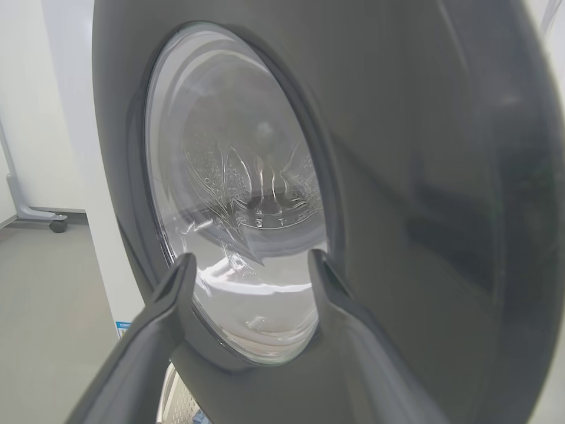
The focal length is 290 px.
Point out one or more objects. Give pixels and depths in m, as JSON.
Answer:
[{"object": "caster", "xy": [57, 225], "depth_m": 0.983}]

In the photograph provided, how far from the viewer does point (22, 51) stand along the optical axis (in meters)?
0.753

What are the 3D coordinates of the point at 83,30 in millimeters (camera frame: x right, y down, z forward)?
(-241, -222, 325)

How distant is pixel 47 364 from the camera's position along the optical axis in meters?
0.552

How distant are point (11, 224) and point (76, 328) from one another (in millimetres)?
662

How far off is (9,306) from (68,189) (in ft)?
1.422

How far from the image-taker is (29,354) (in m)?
0.566

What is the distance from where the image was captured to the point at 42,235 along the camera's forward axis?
0.985m

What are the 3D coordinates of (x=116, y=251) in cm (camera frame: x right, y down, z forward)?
(-28.3, 6.8, 46.1)

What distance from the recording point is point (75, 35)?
326 mm

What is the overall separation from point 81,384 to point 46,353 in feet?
0.461

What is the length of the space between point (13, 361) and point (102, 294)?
9.95 inches

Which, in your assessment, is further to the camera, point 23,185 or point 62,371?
point 23,185

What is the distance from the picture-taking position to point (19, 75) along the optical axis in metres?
0.777

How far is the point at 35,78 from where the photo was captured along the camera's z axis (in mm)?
786

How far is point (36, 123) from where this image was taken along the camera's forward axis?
0.839m

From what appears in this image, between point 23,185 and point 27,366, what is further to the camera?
point 23,185
